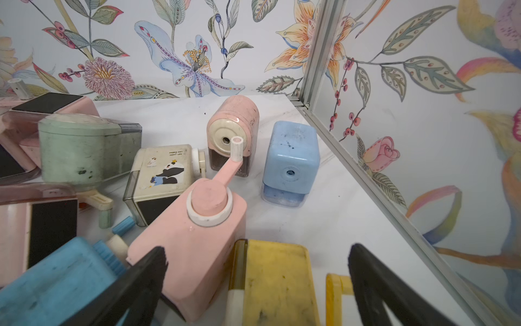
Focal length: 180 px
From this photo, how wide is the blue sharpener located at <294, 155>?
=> 0.050 m.
